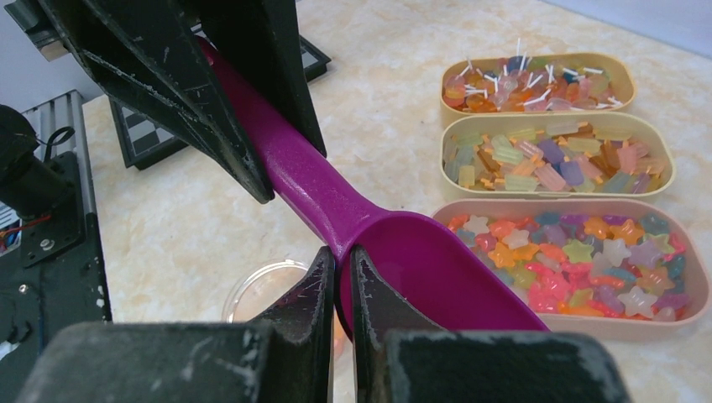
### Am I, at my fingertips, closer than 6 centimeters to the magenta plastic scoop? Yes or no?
yes

